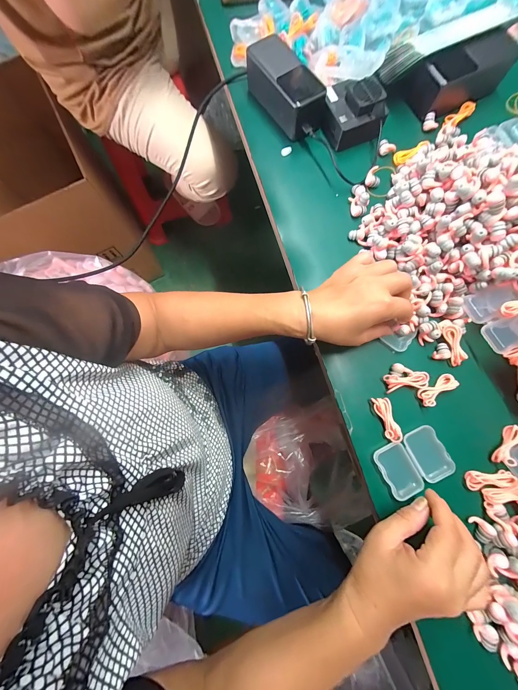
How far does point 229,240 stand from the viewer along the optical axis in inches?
50.97

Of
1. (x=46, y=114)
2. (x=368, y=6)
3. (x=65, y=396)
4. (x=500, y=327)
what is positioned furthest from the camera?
(x=46, y=114)

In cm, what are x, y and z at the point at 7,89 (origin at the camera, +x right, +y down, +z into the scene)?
(-68.6, -69.9, 69.2)

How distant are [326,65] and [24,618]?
605mm

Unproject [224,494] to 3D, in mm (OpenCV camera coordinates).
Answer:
(-50, 217, 368)

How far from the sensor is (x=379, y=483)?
28.4 centimetres

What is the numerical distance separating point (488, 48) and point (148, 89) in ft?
1.986

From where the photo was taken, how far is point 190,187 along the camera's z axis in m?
0.656

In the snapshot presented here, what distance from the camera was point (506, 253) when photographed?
0.885 feet

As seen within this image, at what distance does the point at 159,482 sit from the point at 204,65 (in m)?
1.042

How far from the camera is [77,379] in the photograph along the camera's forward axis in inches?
7.93

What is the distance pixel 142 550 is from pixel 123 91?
825 millimetres

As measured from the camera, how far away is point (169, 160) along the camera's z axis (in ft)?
2.024

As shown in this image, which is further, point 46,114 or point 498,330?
point 46,114

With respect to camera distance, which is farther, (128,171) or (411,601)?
(128,171)

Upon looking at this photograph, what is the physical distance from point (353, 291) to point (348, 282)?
13 millimetres

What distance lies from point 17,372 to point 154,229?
1.135 m

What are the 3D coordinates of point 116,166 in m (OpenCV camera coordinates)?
(-0.609, -0.763, 1.080)

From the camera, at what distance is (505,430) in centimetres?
29.1

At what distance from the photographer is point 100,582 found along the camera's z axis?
17.1 centimetres

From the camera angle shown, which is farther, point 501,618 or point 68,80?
point 68,80

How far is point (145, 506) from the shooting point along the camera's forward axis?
228mm

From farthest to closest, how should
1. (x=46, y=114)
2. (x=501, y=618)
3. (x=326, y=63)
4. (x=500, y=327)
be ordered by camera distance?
(x=46, y=114) → (x=326, y=63) → (x=500, y=327) → (x=501, y=618)
